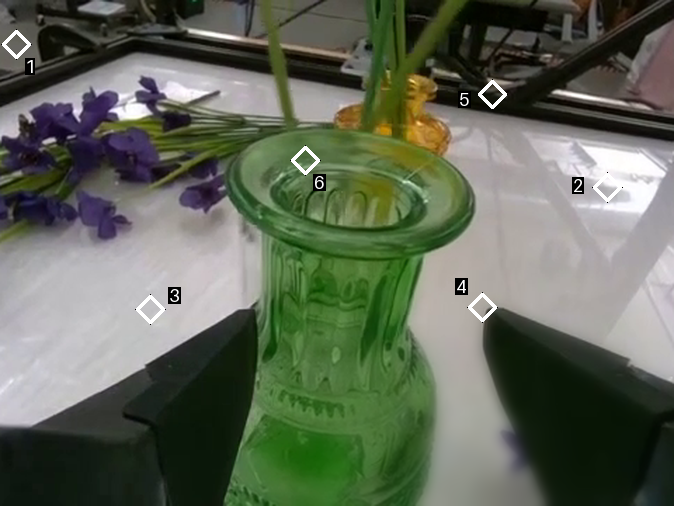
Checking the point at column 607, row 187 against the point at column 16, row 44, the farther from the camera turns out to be the point at column 16, row 44.
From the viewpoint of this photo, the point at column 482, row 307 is 27.5 cm away.
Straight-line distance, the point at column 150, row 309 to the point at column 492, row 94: 48.9 cm.
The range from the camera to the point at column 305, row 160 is 10.6 cm.
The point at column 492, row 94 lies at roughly 56.4 cm from the camera.
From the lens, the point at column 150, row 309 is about 24.2 cm away.
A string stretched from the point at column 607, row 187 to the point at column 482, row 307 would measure 24.5 cm.
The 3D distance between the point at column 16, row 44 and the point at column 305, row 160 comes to 438.1 cm.
